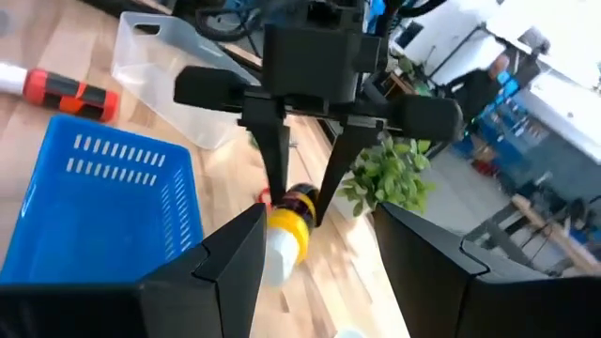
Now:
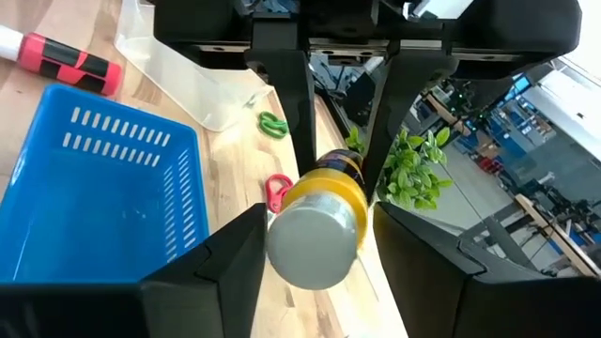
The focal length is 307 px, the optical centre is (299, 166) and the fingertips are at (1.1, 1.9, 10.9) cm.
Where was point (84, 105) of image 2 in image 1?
[86, 132]
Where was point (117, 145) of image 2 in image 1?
[117, 167]
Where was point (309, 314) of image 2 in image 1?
[304, 317]
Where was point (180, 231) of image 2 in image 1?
[178, 243]
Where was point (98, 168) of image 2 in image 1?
[99, 189]
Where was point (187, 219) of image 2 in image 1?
[184, 232]
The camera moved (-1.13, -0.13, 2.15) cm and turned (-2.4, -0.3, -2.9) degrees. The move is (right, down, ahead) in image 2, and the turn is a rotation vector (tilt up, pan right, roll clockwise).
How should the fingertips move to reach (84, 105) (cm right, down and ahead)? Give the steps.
Same point in image 1: (86, 132)
Lens distortion: small
Without the rotation = (86, 132) rotated by (2.4, 0.3, 2.9) degrees = (89, 108)
Disparity in x = 89 - 84 = 5 px, too small to triangulate
Depth ~ 22.8 cm
Right of the camera = (x - centre x) * depth / focal length = (84 - 299) * 22.8 / 307 = -16.0 cm
Down from the camera = (y - centre y) * depth / focal length = (105 - 166) * 22.8 / 307 = -4.5 cm
Offset = (right, down, depth) - fingertips = (-16.0, -4.5, 22.8) - (1.1, 1.9, 10.9) = (-17.1, -6.4, 11.9) cm
Between the fingers? no
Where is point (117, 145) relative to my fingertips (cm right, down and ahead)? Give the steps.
Same point in image 1: (117, 167)
Lens distortion: small
Without the rotation = (117, 167) rotated by (2.4, 0.3, 2.9) degrees = (119, 145)
Disparity in x = 119 - 117 = 2 px, too small to triangulate
Depth ~ 26.1 cm
Right of the camera ~ -15.6 cm
Down from the camera ~ -1.9 cm
Offset = (right, down, depth) - fingertips = (-15.6, -1.9, 26.1) - (1.1, 1.9, 10.9) = (-16.7, -3.8, 15.2) cm
Between the fingers? no
